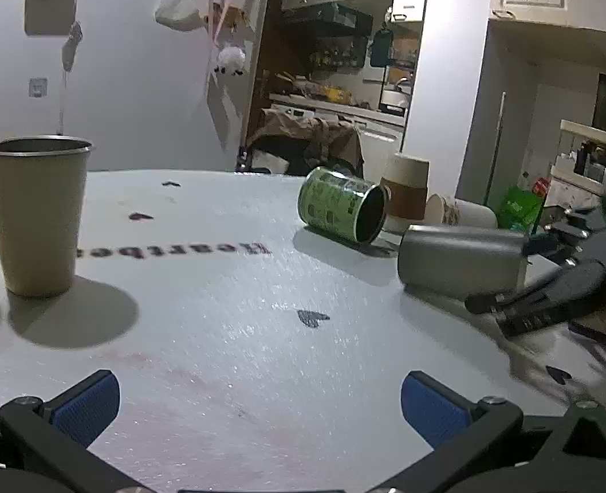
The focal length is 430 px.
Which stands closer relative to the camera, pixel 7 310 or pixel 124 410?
pixel 124 410

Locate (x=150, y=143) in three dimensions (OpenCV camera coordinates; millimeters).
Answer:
(-454, -316, 1209)

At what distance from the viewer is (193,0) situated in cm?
109.9

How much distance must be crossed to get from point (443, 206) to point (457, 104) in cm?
154.0

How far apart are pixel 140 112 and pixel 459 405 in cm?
125.5

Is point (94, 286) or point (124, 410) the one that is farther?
point (94, 286)

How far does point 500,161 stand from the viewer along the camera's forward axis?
1.952 metres

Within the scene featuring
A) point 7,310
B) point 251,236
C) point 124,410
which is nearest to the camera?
point 124,410

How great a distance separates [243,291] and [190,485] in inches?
7.37

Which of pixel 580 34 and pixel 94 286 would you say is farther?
pixel 580 34

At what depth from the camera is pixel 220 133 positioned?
1311 millimetres

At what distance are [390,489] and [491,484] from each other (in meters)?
0.018

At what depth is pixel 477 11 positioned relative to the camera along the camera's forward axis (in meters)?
1.656

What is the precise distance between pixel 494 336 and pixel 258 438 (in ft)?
0.783

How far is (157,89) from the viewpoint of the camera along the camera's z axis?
1.159m

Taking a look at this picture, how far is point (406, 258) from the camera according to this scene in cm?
38.9

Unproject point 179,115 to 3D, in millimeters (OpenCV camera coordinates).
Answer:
(-367, -403, 1222)

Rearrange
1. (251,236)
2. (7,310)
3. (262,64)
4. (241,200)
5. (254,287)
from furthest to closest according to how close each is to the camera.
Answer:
(262,64) > (241,200) > (251,236) > (254,287) > (7,310)

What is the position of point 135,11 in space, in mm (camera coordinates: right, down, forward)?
(-462, -689, 1033)

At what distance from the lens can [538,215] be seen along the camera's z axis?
5.321 ft

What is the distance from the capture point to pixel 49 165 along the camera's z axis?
0.221 m

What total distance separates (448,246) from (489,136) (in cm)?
176.1

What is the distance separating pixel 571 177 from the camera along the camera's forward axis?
1476mm
